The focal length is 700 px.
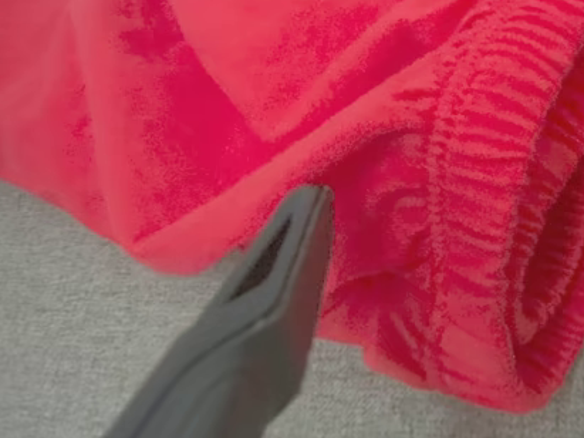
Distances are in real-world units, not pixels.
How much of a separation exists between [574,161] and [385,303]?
0.044 metres

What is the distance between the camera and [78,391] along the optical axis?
195 millimetres

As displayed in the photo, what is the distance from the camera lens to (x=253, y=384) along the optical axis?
0.083 meters

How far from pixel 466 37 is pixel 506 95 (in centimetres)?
1.4

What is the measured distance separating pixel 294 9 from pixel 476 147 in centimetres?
6.3

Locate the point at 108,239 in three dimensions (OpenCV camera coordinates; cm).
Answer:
(-4.8, 0.5, 21.2)

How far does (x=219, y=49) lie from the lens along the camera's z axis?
0.156 metres

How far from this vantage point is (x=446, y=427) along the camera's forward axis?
13.3cm

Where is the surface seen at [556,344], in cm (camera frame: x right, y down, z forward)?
(4.5, 2.3, 11.9)

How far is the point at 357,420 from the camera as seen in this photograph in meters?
0.145

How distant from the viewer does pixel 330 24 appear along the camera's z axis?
0.138 m

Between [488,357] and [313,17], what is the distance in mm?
75

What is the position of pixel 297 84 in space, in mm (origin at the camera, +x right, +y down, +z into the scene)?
(1, -26, 141)

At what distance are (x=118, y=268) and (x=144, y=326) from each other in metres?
0.021

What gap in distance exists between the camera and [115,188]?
0.588 ft

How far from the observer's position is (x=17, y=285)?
0.747ft

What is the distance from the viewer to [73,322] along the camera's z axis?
206mm
